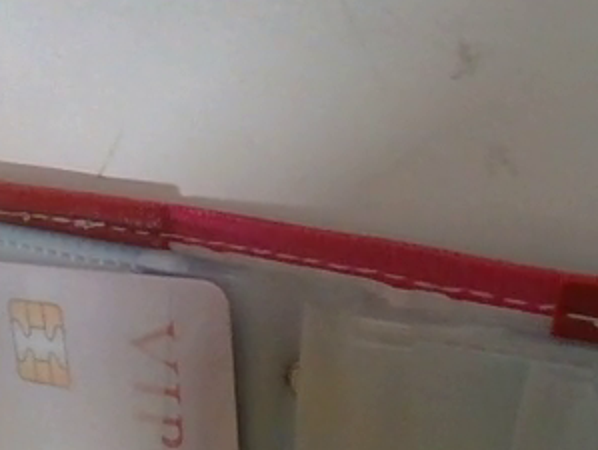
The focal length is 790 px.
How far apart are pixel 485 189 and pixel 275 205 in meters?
0.02

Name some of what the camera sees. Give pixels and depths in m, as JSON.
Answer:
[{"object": "pale credit card", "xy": [77, 417], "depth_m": 0.096}]

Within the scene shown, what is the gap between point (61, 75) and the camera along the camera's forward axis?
0.310ft

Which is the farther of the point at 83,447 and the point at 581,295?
the point at 83,447

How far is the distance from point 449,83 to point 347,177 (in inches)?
0.54

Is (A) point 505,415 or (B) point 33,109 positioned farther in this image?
(B) point 33,109

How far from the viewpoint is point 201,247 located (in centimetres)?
8.9

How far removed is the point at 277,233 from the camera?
0.284ft

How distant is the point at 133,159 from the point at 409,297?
3.7 centimetres

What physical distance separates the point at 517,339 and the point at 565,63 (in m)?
0.03

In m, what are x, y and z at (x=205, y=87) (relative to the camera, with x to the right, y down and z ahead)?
(-0.010, -0.015, 0.087)

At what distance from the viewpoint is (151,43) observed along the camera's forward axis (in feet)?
0.29

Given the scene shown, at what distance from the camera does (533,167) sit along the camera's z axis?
0.08 meters

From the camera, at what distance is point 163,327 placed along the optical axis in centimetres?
8.8

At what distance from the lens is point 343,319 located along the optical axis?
0.08 metres

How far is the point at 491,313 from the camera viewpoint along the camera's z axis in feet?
0.25

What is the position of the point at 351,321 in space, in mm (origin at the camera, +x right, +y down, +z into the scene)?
(5, 10, 81)
